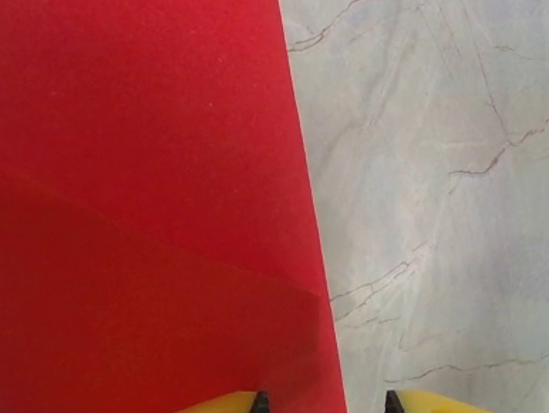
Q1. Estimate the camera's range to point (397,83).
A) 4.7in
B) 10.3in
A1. A

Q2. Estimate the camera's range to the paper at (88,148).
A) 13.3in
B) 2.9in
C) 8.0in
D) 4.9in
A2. B

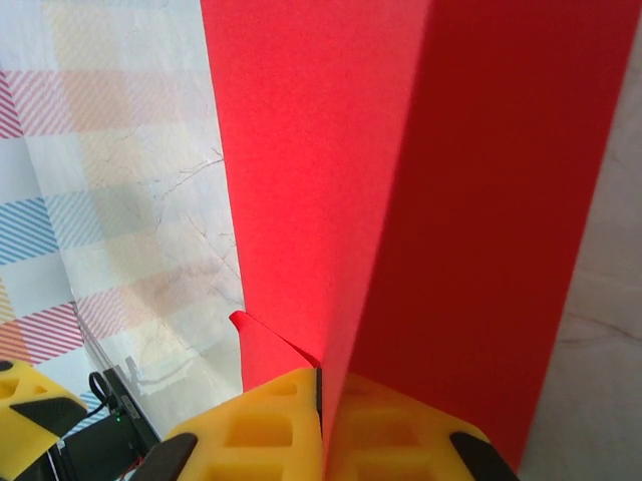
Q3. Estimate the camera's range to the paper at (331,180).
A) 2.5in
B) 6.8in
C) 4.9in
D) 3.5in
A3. D

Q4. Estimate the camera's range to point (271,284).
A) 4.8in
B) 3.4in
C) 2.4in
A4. A

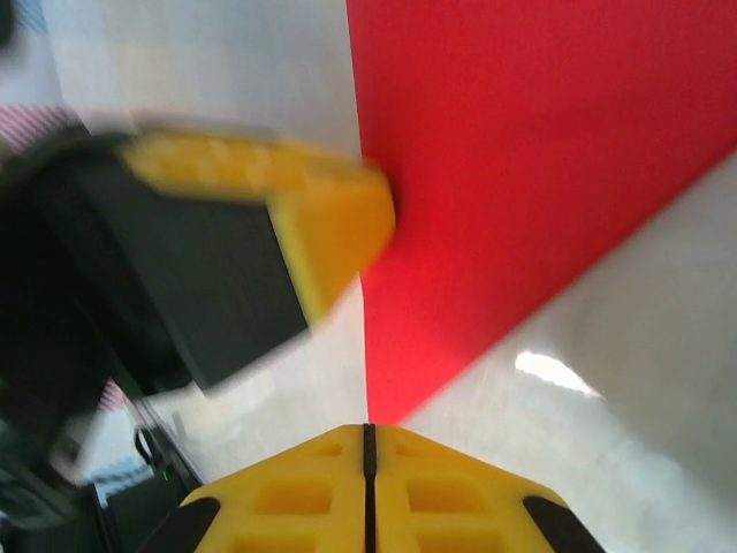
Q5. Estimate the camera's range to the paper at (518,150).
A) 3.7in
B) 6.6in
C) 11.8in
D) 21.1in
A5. A

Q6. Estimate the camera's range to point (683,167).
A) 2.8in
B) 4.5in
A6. A

